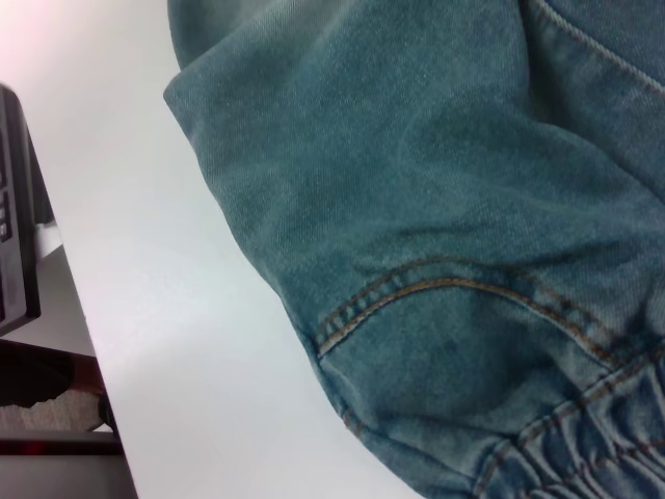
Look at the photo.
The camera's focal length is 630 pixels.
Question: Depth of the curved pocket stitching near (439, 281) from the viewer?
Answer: Around 0.21 m.

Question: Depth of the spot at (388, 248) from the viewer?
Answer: Around 0.21 m.

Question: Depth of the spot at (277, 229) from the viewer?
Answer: Around 0.23 m.

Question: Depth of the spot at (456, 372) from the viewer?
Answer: Around 0.20 m.

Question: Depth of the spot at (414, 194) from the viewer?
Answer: Around 0.22 m.

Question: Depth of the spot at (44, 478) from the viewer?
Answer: Around 0.53 m.

